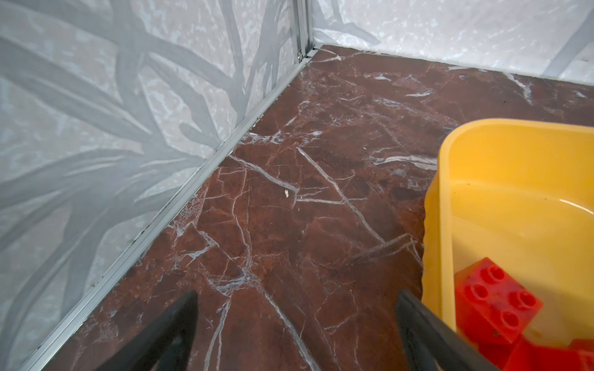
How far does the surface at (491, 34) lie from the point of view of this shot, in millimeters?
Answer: Somewhere near 297 mm.
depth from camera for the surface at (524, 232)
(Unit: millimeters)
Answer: 173 mm, roughly.
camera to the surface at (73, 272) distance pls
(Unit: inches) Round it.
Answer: I'd say 9 in.
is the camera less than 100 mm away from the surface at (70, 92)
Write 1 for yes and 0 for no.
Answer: 0
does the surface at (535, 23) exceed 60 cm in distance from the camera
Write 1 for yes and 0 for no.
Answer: 0
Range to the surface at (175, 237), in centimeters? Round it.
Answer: About 22 cm.
